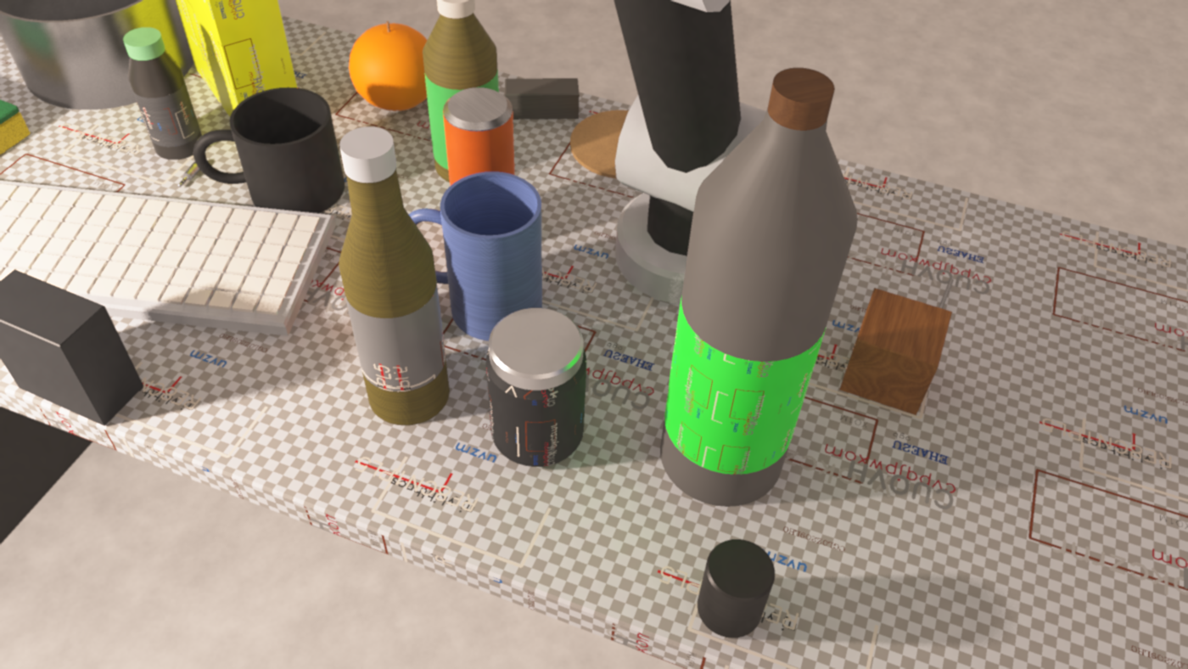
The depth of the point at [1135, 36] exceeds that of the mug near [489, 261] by 183 cm.
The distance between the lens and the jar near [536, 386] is 63 cm.
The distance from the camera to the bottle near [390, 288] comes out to 62 cm.
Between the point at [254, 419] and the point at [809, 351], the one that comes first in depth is the point at [809, 351].
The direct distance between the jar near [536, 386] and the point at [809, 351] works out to 17 cm.
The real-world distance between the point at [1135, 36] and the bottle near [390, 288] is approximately 256 cm.
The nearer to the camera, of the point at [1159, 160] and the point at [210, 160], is the point at [210, 160].
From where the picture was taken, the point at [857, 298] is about 82 cm away.
